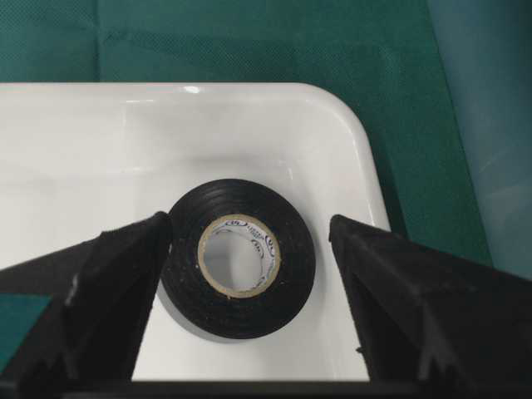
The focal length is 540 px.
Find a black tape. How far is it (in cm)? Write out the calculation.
Location: (226, 316)
Opposite edges: (229, 337), (250, 182)
Size in pixels = sqrt((250 - 229)^2 + (337 - 182)^2) = 156 px
Actual size ≈ 7.1 cm
Distance from the camera = focal length * actual size / size in pixels = 540 * 7.1 / 156 = 24.6 cm
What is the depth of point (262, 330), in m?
0.23
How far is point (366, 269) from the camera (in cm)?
12.3
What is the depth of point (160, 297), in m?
0.23
